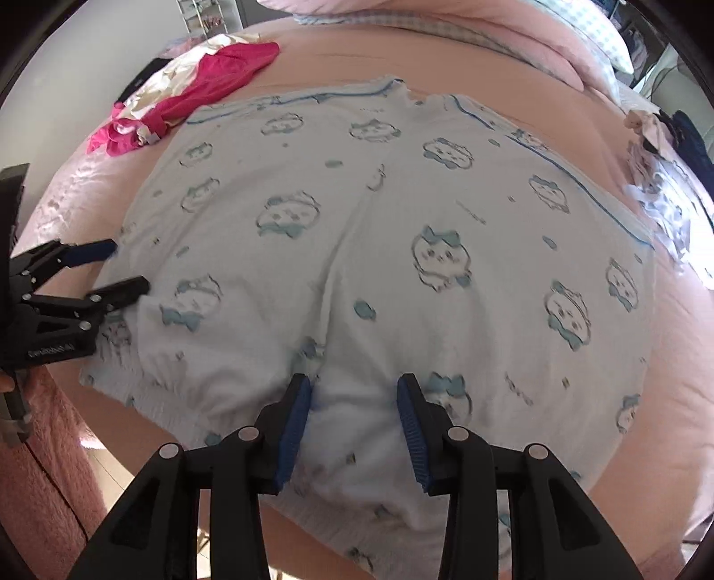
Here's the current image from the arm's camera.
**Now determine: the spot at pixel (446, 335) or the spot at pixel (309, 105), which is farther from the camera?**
That would be the spot at pixel (309, 105).

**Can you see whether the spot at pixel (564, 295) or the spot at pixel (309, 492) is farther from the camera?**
the spot at pixel (564, 295)

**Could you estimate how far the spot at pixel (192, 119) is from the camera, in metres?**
Approximately 0.253 metres.

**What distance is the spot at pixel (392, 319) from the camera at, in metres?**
Estimated at 0.135 metres.

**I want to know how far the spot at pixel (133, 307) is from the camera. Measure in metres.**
Close to 0.146 metres.

